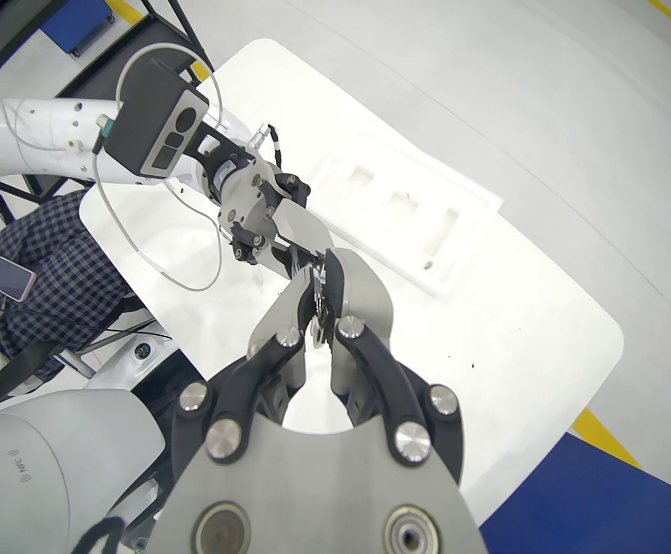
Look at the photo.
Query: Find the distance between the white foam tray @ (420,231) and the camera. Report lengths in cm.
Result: 44.1cm
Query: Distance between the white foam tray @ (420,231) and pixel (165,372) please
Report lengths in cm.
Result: 82.3cm
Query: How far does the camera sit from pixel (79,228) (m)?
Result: 0.609m
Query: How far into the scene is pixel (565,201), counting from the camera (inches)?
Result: 41.6in
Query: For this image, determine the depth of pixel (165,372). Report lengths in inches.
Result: 29.5in
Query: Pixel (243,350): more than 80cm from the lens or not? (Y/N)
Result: N
